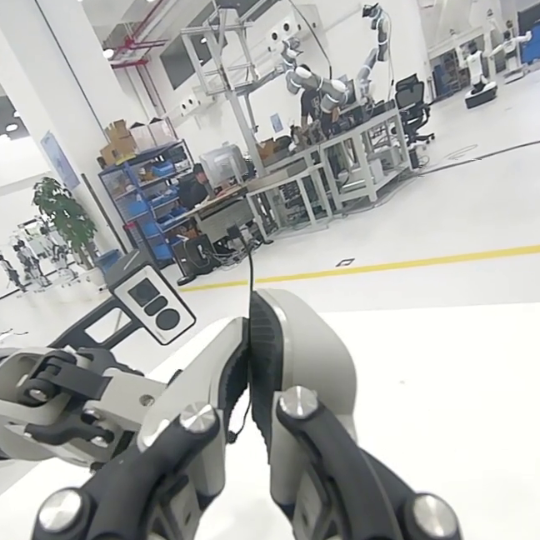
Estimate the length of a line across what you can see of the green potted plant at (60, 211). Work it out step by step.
Real size ≈ 127.7 cm
Endpoints: (36, 183), (94, 249)
Apparent size = √((94 − 36)² + (249 − 183)²) = 88 px
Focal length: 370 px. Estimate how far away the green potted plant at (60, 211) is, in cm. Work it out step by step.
Distance = focal length × real size ÷ apparent size = 370 × 127.7 ÷ 88 = 536.9 cm
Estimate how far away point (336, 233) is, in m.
3.604
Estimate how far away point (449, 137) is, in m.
5.076
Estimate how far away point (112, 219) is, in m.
5.527
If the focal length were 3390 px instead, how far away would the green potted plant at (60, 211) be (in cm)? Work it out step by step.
Distance = focal length × real size ÷ apparent size = 3390 × 127.7 ÷ 88 = 4919.4 cm
